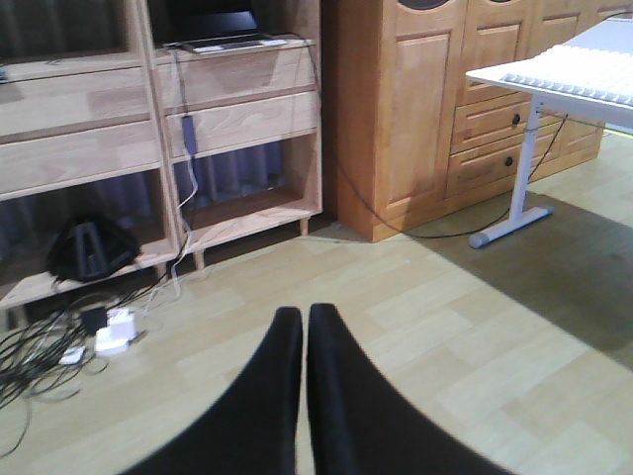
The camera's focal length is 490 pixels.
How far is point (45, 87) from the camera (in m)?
1.311
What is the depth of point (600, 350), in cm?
141.0
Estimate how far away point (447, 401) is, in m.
1.272
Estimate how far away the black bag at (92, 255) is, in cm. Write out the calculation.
True size ≈ 22.4 cm
Edges: (92, 213), (92, 281)
Apparent size = 281 − 213 = 68 px
Depth = focal length × true size / apparent size = 490 × 22.4 / 68 = 161.4 cm
